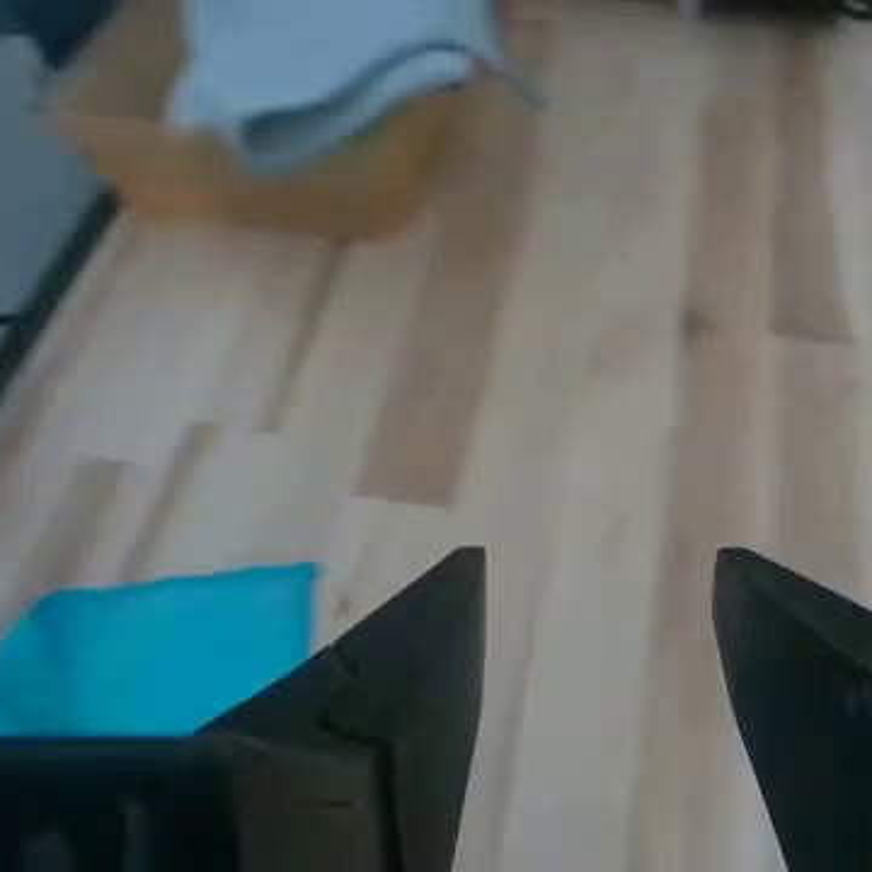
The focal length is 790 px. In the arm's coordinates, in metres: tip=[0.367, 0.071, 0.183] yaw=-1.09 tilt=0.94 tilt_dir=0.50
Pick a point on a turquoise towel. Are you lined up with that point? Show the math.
Turquoise towel: at (112, 643)
Spot straight below the gripper: (569, 800)
Gap right in the picture ≈ -0.178 m
Gap up in the picture ≈ 0.057 m
Picture right, in the arm's axes = (cos(yaw), sin(yaw)) = (cos(-1.09), sin(-1.09)) = (0.462, -0.887)
Picture up, in the arm's axes = (-sin(yaw), cos(yaw)) = (0.887, 0.462)
Move = gap right * picture right + gap up * picture up = -0.178 * (0.462, -0.887) + 0.057 * (0.887, 0.462) = (-0.032, 0.184) m
New position = tip + move = (0.367, 0.071) + (-0.032, 0.184) = (0.335, 0.255) m
Distance to move = sqrt((-0.032)^2 + 0.184^2) = 0.187 m
Lined up (within 0.02 m)? 0.187 >= 0.02, so no
